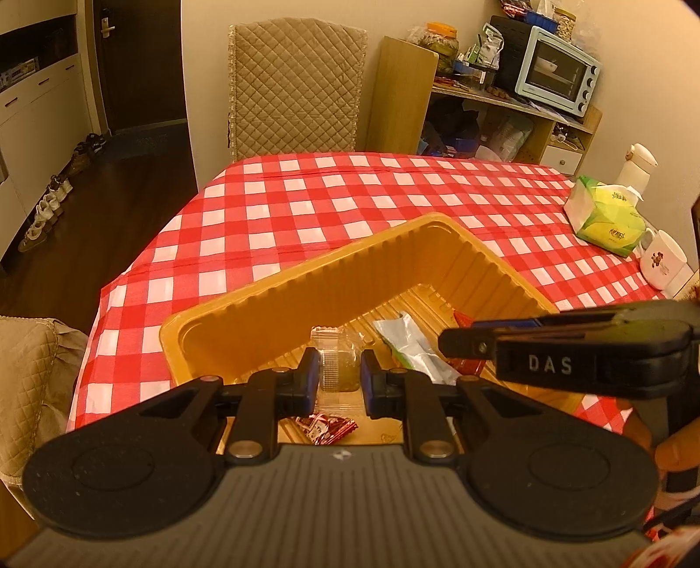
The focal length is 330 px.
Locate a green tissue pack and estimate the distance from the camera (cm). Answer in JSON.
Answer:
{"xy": [606, 219], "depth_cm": 39.7}

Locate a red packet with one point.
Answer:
(463,319)

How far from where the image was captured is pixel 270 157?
0.478 m

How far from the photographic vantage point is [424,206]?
43.6 cm

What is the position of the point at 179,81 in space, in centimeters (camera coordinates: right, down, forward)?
(-130.8, -157.2, 203.8)

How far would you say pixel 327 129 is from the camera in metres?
1.019

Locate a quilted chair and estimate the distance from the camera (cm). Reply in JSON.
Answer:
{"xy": [297, 83], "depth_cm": 88.7}

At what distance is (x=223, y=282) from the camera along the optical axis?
11.96 inches

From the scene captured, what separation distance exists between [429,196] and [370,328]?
0.256 meters

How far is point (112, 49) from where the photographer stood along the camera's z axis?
166.8cm

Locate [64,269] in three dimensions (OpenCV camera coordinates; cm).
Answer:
(-138.4, -3.7, 118.4)

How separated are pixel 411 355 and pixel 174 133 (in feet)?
8.806

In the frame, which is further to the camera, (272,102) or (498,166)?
(272,102)

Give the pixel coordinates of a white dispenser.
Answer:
(635, 170)

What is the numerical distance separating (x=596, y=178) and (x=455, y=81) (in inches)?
31.86

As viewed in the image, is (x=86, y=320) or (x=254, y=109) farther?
(x=86, y=320)

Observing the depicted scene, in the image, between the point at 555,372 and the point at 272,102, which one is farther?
the point at 272,102

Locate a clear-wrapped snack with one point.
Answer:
[339, 365]

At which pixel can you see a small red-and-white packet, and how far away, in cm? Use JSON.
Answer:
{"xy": [326, 428], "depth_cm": 20.7}

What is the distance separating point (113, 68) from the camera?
5.881 feet

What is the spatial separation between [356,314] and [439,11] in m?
1.267

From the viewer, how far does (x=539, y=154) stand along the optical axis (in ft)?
3.524

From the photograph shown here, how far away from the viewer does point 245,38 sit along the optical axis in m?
0.737
